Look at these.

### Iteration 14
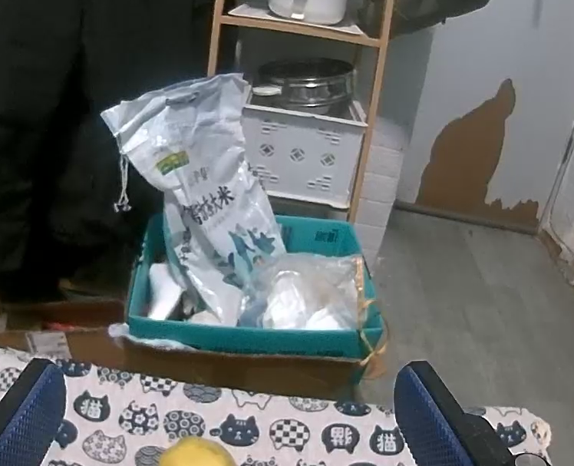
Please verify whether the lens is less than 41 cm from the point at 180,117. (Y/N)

N


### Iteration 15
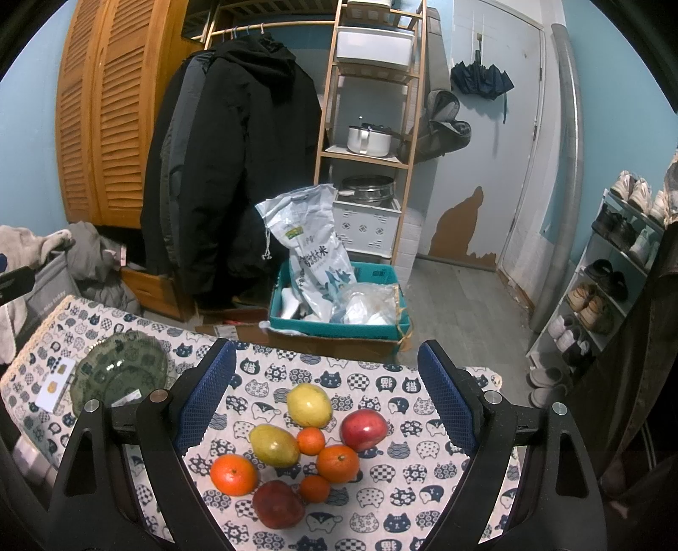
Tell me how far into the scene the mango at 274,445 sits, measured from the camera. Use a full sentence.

The estimated depth of the mango at 274,445 from the camera is 29.9 cm.

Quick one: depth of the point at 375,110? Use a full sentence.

The picture puts the point at 375,110 at a depth of 90.0 cm.

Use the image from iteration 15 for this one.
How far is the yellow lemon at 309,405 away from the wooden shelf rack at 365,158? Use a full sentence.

From the yellow lemon at 309,405 to the wooden shelf rack at 365,158 it is 69.1 cm.

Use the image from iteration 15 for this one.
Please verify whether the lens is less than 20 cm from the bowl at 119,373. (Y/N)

N

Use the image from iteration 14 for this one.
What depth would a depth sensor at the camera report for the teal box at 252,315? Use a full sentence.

The teal box at 252,315 is at a depth of 65.8 cm.

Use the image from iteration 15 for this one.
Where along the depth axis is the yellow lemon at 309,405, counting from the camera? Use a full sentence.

Seen from the camera, the yellow lemon at 309,405 lies at a depth of 36.4 cm.

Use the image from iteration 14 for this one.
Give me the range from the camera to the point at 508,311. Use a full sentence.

The point at 508,311 sits 136.6 cm from the camera.

